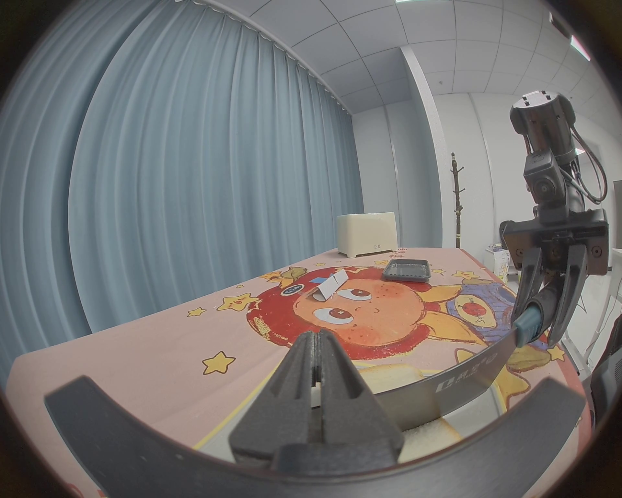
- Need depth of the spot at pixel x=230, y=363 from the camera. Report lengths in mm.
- About 148 mm.
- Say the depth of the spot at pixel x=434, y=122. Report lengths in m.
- About 1.117 m.
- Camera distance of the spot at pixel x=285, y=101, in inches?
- About 47.4 in.
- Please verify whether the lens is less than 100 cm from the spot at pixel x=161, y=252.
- Yes.
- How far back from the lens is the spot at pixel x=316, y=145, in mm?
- About 1630 mm.
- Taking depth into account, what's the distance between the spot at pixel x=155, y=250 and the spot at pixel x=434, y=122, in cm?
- About 226.8 cm.
